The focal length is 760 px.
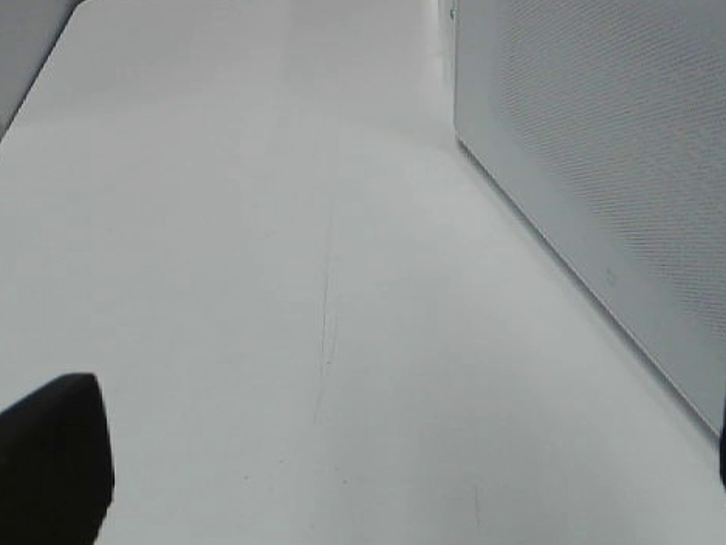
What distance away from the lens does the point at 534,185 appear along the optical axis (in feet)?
1.516

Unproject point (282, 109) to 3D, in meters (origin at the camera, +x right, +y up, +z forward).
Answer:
(-0.062, 0.125, 0.582)

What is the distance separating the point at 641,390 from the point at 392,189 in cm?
20.7

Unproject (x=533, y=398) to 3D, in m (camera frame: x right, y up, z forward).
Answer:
(0.092, -0.068, 0.416)

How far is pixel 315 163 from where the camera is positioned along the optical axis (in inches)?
21.34

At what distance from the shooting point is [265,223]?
20.11 inches

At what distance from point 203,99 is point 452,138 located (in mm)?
199

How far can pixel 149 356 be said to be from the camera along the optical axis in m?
0.454

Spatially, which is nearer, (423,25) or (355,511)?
(355,511)

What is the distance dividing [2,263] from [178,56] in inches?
8.89

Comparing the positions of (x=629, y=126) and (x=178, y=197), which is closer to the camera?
(x=629, y=126)

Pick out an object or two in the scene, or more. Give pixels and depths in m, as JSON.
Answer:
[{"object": "white worktop", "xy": [257, 257], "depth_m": 0.493}]

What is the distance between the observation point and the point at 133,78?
61.9 centimetres

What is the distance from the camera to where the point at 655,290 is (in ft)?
1.269

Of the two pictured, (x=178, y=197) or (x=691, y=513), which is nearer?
(x=691, y=513)

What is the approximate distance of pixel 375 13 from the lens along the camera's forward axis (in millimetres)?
651

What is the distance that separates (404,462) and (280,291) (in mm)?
134

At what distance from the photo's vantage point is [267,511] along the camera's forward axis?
1.289 ft
